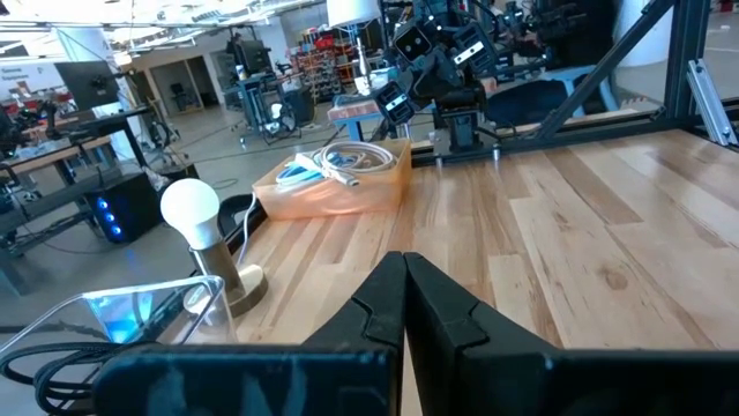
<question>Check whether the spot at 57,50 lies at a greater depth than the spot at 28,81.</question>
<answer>yes</answer>
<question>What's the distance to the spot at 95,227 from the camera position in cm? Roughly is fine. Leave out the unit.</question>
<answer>332</answer>
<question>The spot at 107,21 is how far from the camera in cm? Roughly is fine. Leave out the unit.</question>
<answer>423</answer>
